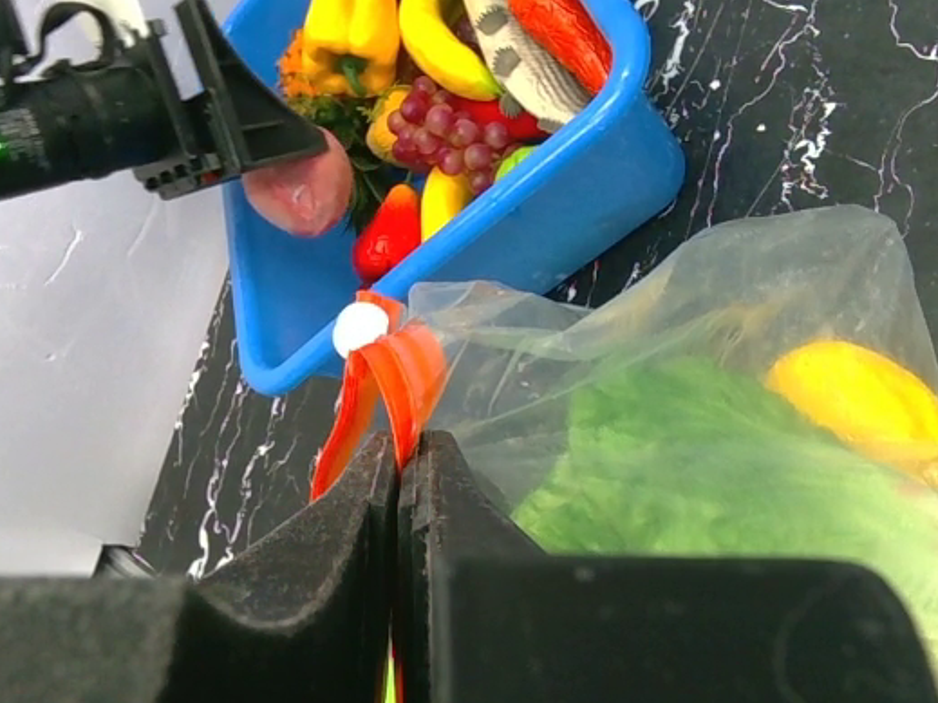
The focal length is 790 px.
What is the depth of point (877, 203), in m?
0.39
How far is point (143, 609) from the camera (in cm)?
3.3
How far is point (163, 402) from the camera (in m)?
0.82
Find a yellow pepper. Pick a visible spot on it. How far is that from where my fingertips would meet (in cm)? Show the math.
Where the fingertips would meet: pixel (403, 445), depth ≈ 14.9 cm
Yellow pepper: pixel (353, 8), depth ≈ 55.4 cm
Ahead = object depth - fingertip depth = 55.4 - 14.9 = 40.5 cm
Right of the fingertips ≈ -5.8 cm
Down from the fingertips ≈ -26.3 cm
Total distance = √(ahead² + right² + down²) = √(40.5² + (-5.8)² + (-26.3)²) = 48.6 cm
